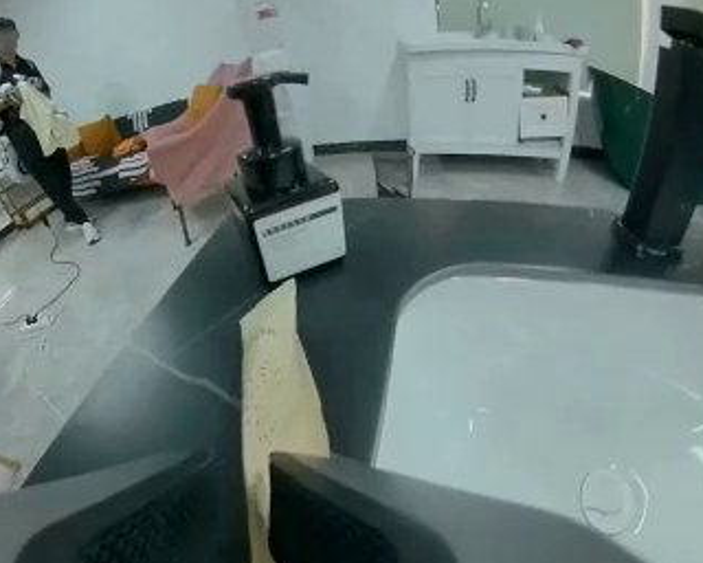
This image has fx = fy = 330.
Q: What's the range from the camera to the black-and-white dispenser located at (284, 207)? Answer in a sentence.
A: The camera is separated from the black-and-white dispenser located at (284, 207) by 0.21m.
Q: Camera distance of point (447, 166)? Tell me briefly.
A: Looking through the camera, point (447, 166) is about 2.28m away.
Q: Kindly provide the distance between the black-and-white dispenser located at (284, 207) and the counter located at (176, 339). Answer in a sentence.
A: The vector from the black-and-white dispenser located at (284, 207) to the counter located at (176, 339) has a length of 0.12m.
